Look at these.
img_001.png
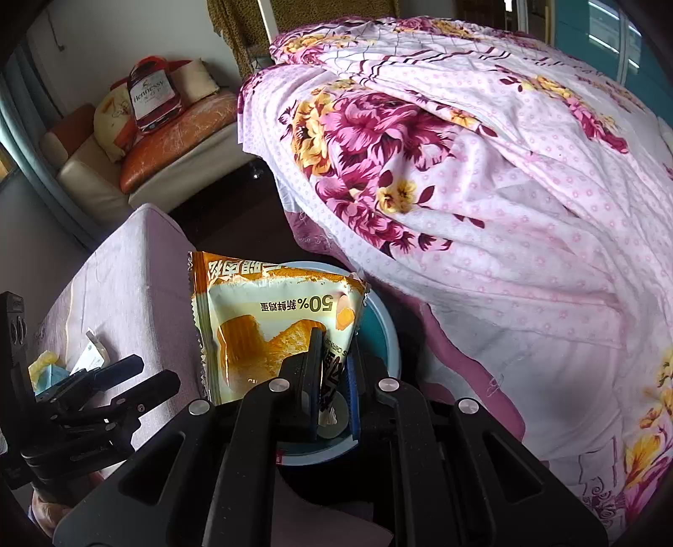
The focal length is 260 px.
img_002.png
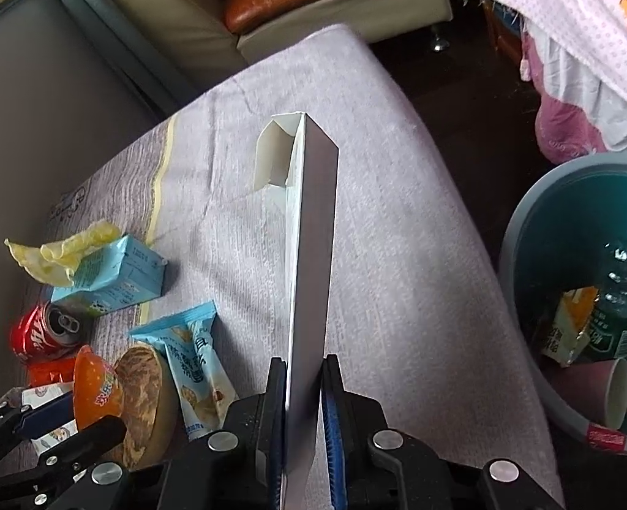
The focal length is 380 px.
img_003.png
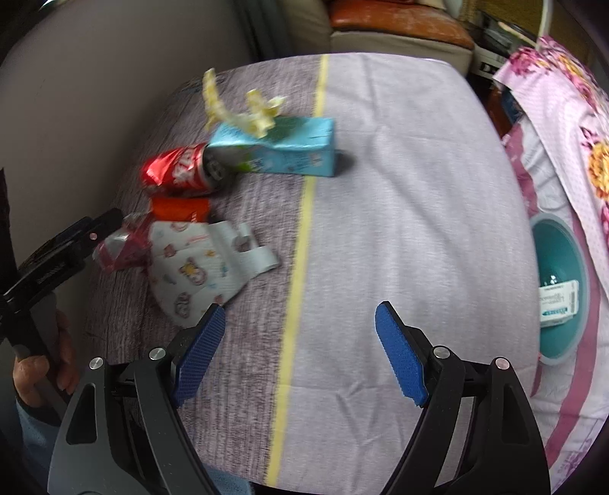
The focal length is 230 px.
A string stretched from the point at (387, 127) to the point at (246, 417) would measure thirty-three centimetres.
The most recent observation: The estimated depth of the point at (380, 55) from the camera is twenty-nine centimetres.
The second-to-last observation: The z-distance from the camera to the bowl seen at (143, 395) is twenty-one centimetres.
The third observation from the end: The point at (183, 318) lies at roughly thirty-two centimetres from the camera.
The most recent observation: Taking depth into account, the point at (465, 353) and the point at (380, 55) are forty-five centimetres apart.
